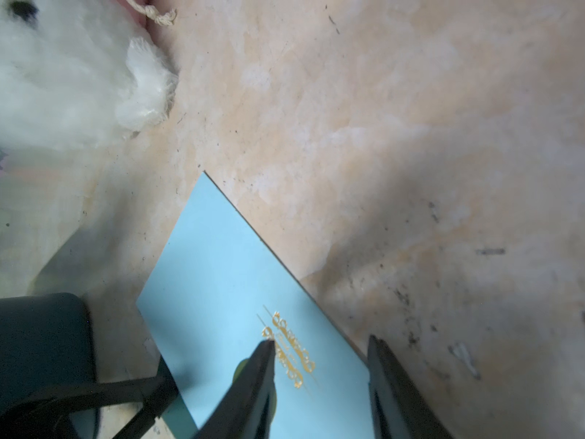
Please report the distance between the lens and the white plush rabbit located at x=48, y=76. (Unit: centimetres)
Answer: 15.9
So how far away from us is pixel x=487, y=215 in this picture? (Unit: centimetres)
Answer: 7.6
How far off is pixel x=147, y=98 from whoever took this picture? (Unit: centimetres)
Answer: 18.5
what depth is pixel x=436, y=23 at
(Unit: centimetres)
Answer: 8.7
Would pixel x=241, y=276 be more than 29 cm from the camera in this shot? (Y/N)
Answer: N.
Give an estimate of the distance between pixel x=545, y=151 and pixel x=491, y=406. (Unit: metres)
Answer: 0.077
